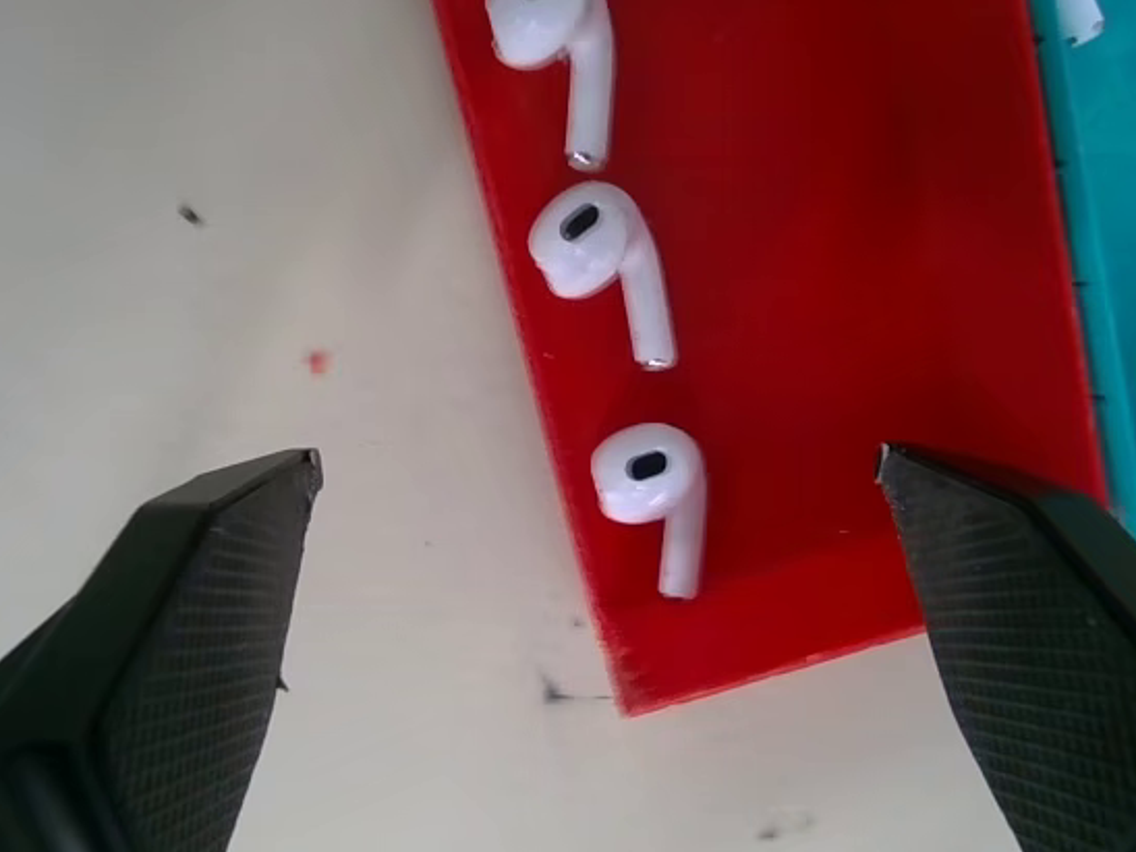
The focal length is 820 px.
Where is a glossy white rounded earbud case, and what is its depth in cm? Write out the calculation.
Pixel: (589, 239)
Edge pixels: (564, 191), (653, 369)
Size in the image = √((653 - 564)² + (369 - 191)²) = 199 px
True size ≈ 3.2 cm
Distance from the camera = focal length · true size / size in the image = 820 · 3.2 / 199 = 13.2 cm
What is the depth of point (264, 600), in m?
0.09
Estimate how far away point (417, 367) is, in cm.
14.4
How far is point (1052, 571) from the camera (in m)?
0.07
